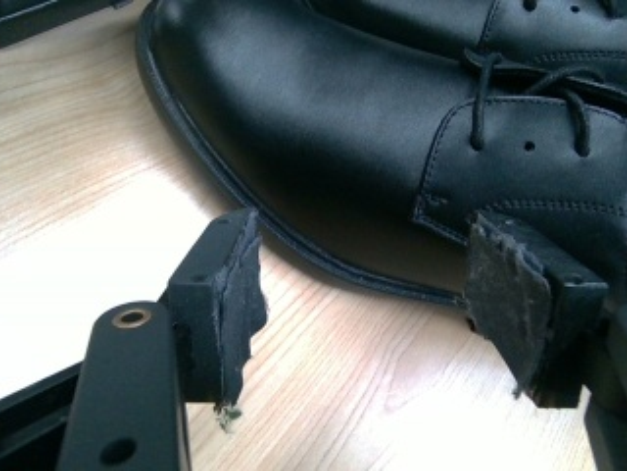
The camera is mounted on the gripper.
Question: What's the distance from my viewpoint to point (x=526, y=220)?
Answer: 13.7 cm.

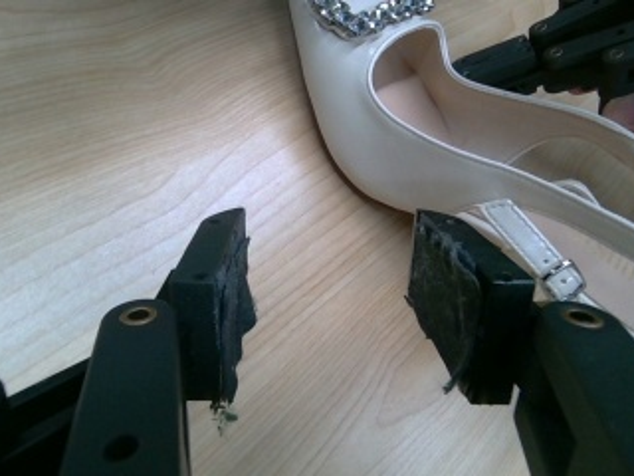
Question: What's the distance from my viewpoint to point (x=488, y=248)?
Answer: 8.8 cm.

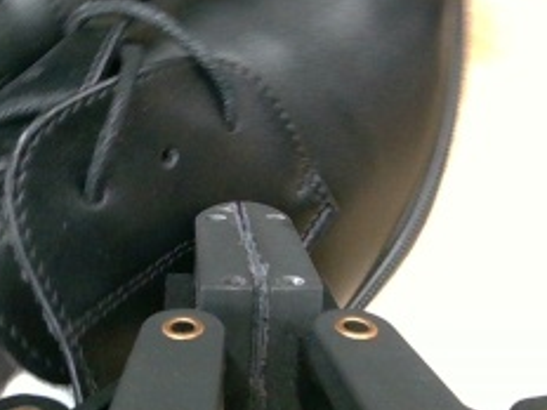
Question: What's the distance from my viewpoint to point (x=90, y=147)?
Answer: 8.7 cm.

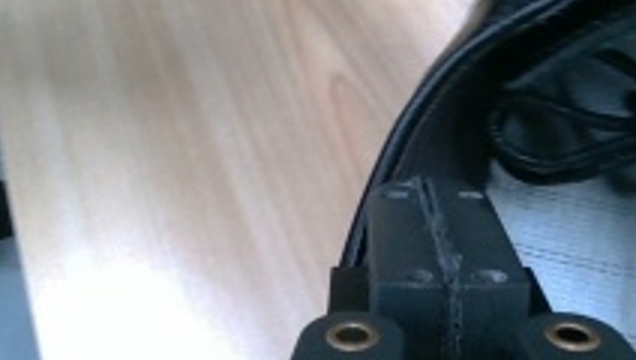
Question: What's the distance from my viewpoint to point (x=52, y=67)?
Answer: 26.7 cm.

